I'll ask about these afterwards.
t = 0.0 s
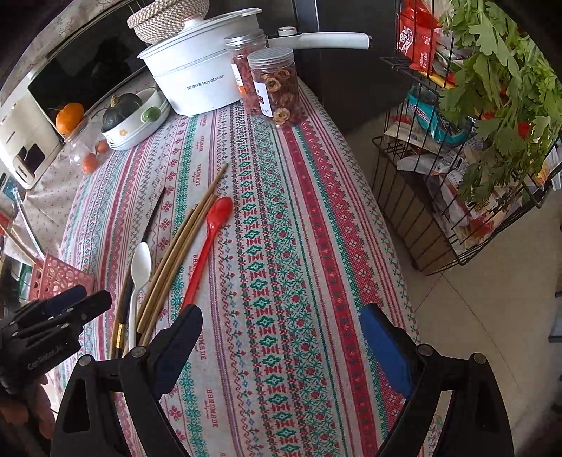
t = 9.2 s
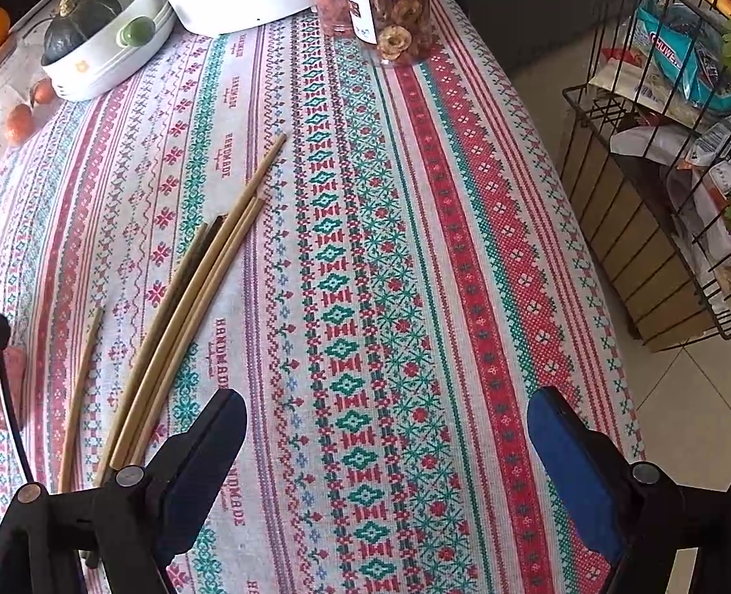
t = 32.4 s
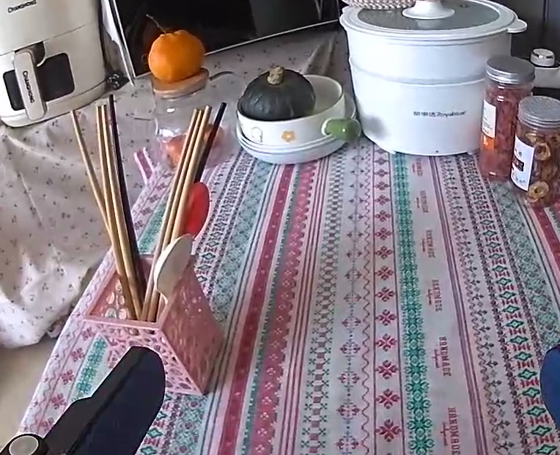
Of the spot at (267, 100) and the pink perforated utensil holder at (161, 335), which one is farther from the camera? the spot at (267, 100)
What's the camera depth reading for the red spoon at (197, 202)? 32.4 centimeters
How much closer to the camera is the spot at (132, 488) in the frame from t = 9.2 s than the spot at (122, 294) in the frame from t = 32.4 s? 29.7 centimeters
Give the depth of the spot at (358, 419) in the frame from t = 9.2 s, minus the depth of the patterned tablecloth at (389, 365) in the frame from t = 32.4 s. -17.1 centimeters
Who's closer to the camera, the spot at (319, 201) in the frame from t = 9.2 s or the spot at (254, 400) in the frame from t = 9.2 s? the spot at (254, 400) in the frame from t = 9.2 s
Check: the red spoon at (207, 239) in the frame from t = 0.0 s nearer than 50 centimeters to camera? yes
